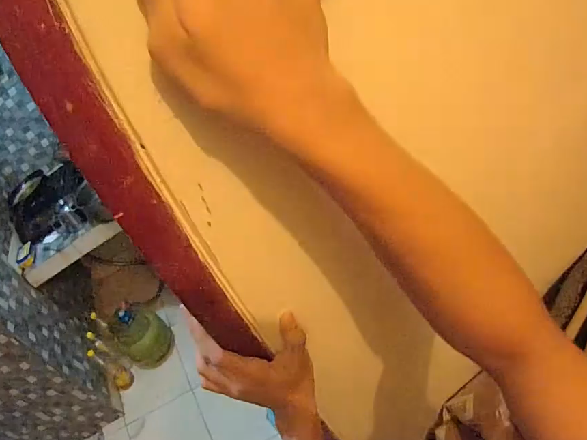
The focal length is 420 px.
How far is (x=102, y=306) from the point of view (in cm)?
187.2

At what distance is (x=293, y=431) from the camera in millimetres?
409

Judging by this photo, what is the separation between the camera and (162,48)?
0.625ft

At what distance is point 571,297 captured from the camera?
0.642 metres

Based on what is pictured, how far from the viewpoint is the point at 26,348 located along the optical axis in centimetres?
137.3

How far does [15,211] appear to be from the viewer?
169.2cm

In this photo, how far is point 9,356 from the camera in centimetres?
130.1

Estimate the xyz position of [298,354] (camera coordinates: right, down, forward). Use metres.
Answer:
(0.003, 0.134, 0.405)

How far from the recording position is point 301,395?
40.8 centimetres

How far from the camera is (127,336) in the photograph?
73.92 inches
